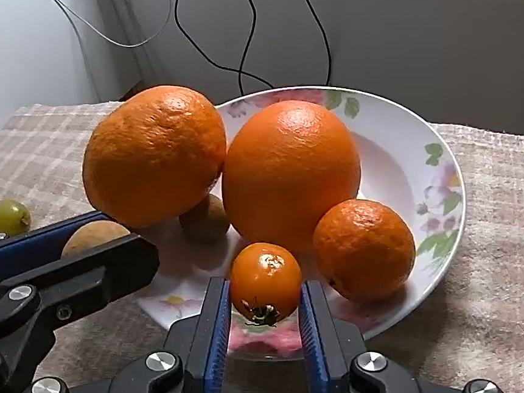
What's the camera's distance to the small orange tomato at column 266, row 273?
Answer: It's roughly 11.3 centimetres from the lens.
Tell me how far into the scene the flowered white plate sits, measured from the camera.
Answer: I'd say 18.7 centimetres.
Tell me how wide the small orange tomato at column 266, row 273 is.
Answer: roughly 2.2 centimetres
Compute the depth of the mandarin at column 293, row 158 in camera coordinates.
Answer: About 14.8 centimetres.
